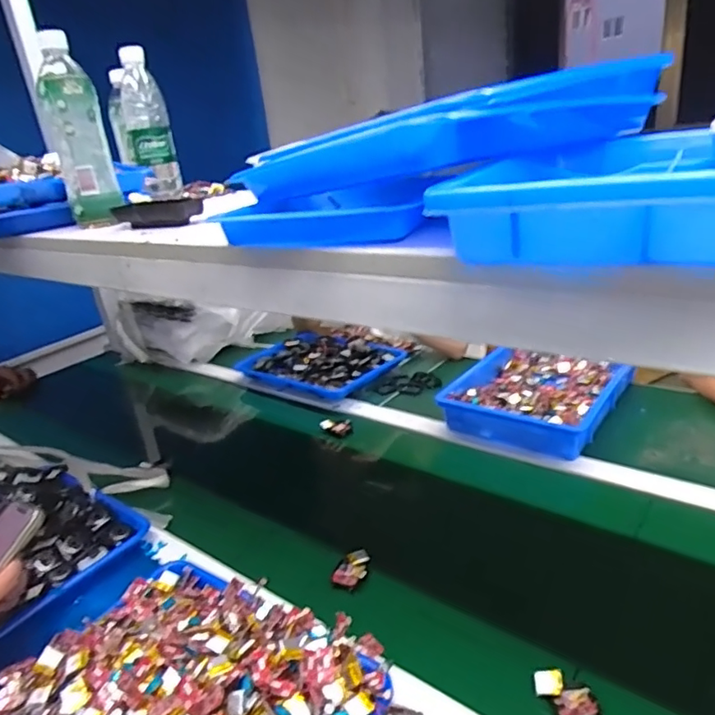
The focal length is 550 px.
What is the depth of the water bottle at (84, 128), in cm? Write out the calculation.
Opposite edges: (47, 29), (103, 225)
Physical size ≈ 25.0 cm
Apparent size = sqrt((103 - 47)^2 + (225 - 29)^2) = 204 px
Distance = focal length * physical size / apparent size = 550 * 25.0 / 204 = 67.4 cm
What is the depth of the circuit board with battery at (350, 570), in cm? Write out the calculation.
Opposite edges: (364, 549), (335, 587)
Physical size ≈ 5.8 cm
Apparent size = sqrt((364 - 335)^2 + (587 - 549)^2) = 48 px
Distance = focal length * physical size / apparent size = 550 * 5.8 / 48 = 66.5 cm
